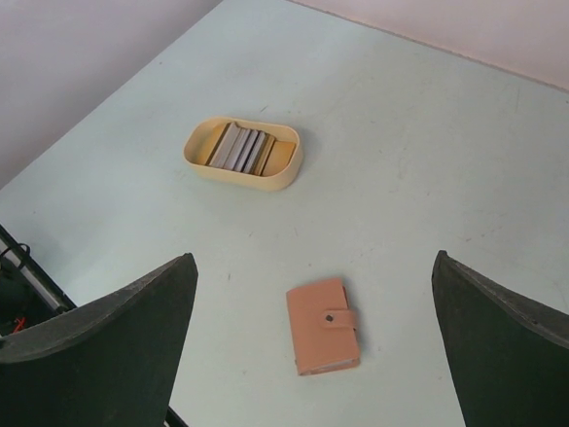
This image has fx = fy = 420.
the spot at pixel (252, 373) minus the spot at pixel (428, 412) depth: 7 cm
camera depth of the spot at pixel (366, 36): 79 cm
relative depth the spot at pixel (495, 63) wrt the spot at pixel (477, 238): 15 cm
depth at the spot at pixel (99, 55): 89 cm
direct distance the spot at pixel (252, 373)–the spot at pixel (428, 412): 21 cm
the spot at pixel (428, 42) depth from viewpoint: 74 cm
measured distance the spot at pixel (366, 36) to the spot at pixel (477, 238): 46 cm
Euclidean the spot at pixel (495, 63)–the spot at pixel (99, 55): 77 cm
